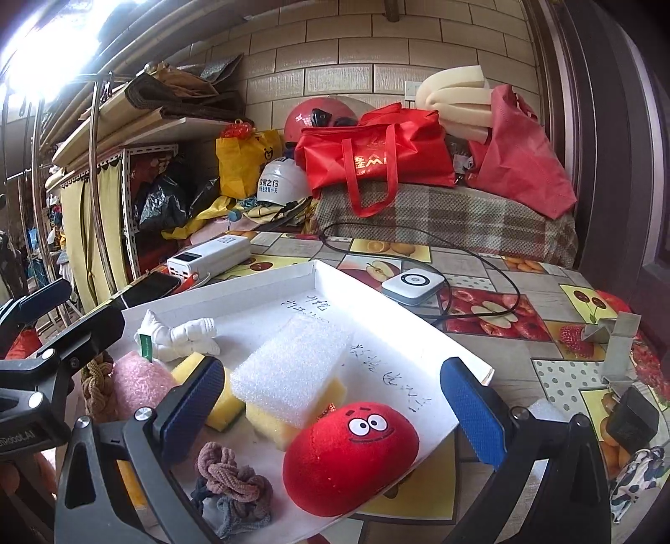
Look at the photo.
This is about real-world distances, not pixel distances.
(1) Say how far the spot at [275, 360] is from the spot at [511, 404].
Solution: 198 millimeters.
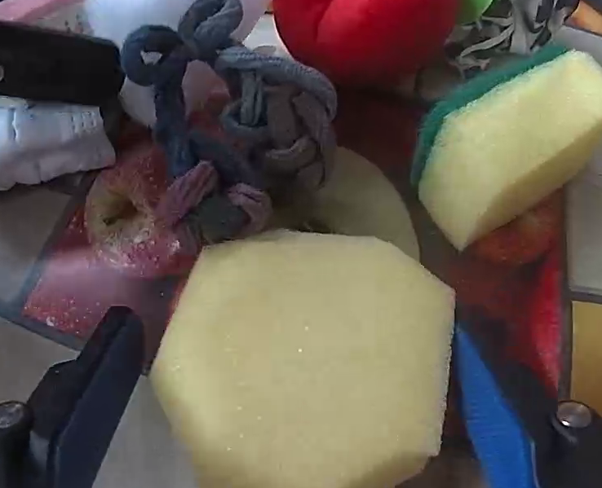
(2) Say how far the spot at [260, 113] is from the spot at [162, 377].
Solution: 66 millimeters.
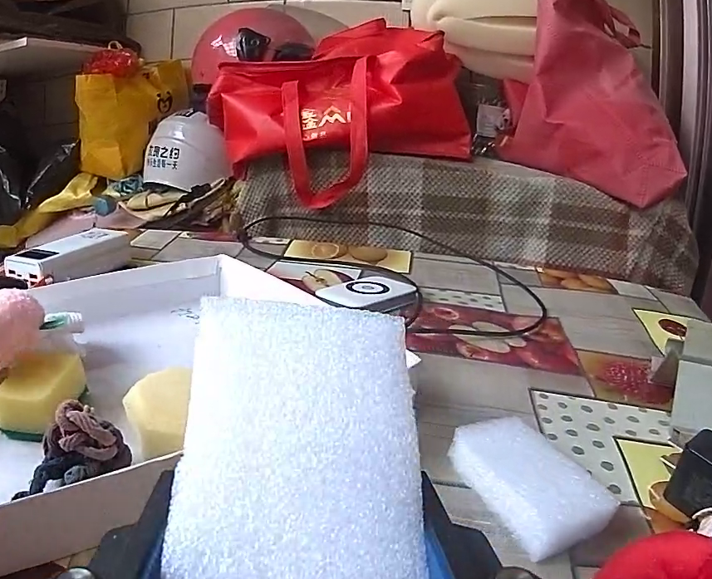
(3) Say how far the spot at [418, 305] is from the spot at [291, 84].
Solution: 455 millimeters.
